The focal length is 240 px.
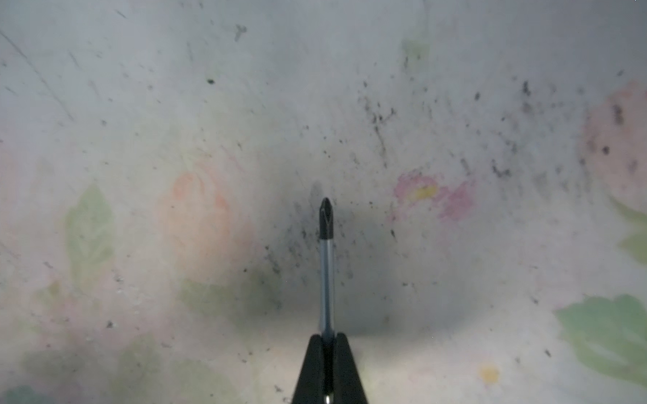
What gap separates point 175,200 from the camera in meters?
0.109

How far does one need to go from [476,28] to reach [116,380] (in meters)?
0.222

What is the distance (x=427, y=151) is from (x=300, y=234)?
0.057 meters

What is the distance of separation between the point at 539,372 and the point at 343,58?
13.2cm

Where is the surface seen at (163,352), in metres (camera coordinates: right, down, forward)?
(-0.080, 0.071, 0.122)

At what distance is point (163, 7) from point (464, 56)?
0.381ft

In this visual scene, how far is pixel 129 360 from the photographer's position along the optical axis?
12.7 cm

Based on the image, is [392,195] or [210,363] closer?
[392,195]

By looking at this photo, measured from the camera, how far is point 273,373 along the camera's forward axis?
112mm

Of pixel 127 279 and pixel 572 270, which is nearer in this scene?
pixel 572 270

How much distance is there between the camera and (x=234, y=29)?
95 millimetres

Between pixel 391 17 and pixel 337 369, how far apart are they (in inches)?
4.31

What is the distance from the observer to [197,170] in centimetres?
10.6

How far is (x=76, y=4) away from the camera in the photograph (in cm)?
10.6

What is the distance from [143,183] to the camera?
11.1cm

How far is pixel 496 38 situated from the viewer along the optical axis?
8.0 cm

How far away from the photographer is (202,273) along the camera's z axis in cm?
11.2

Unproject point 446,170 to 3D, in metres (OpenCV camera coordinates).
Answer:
(0.045, -0.010, 0.089)

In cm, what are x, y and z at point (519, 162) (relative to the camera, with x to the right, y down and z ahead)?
(6.8, -1.3, 8.4)

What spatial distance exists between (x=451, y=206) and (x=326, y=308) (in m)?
0.061
